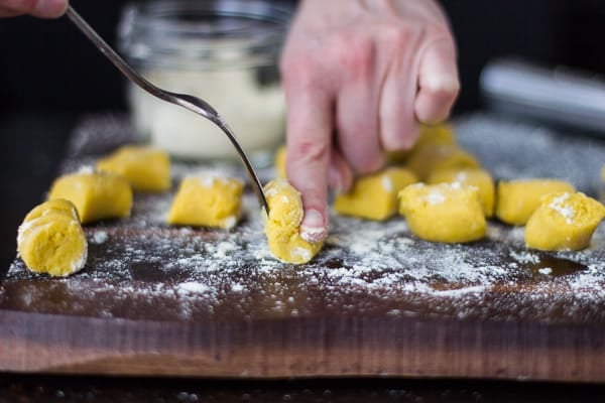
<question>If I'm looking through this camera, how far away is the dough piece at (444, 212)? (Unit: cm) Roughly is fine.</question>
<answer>50 cm</answer>
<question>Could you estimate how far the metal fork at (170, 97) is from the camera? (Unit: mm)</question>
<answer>492 mm</answer>
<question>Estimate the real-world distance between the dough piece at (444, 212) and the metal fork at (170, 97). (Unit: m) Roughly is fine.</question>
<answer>0.12 m</answer>
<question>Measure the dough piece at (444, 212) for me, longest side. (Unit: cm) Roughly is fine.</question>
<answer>4 cm</answer>
